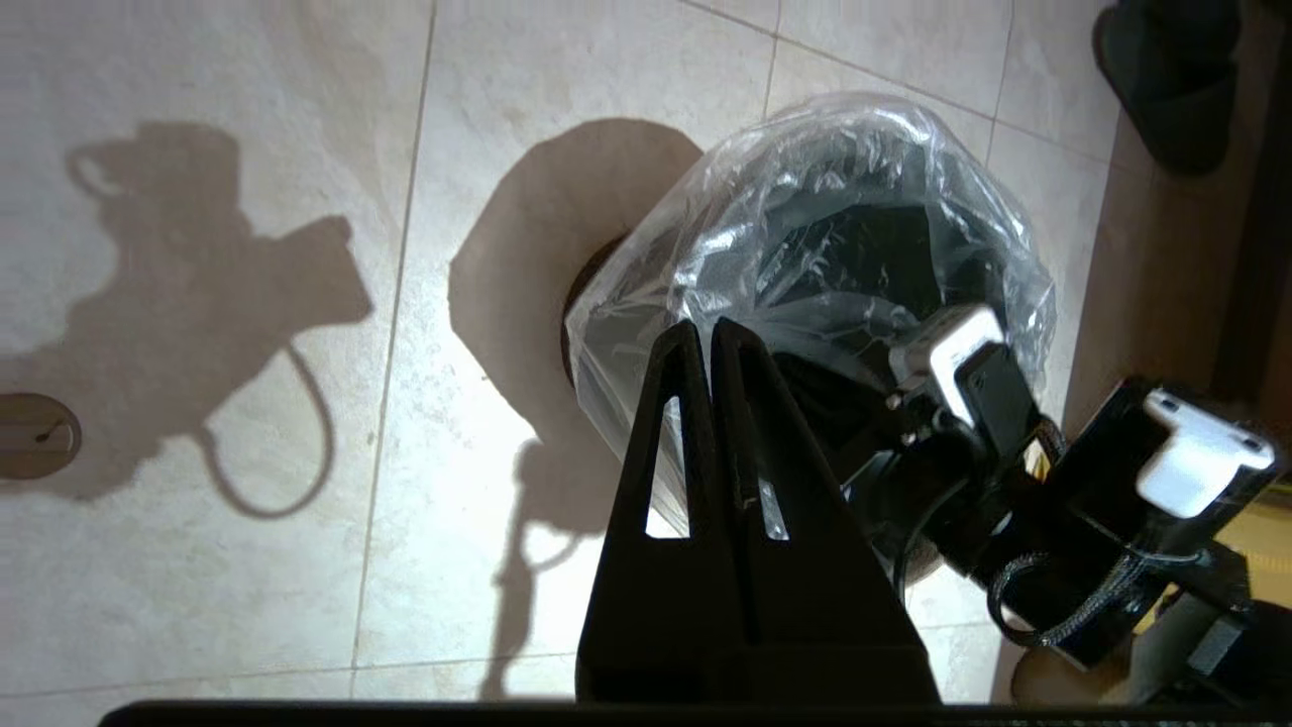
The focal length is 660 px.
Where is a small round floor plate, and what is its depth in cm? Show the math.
Position in the image: (37, 422)
Edges: (40, 395), (40, 477)
Span in pixels = 477 - 395 = 82 px
Real span ≈ 5.5 cm
Depth = focal length × real span / span in pixels = 660 × 5.5 / 82 = 44.3 cm
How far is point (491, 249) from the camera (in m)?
0.546
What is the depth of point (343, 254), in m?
0.502
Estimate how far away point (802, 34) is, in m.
0.638
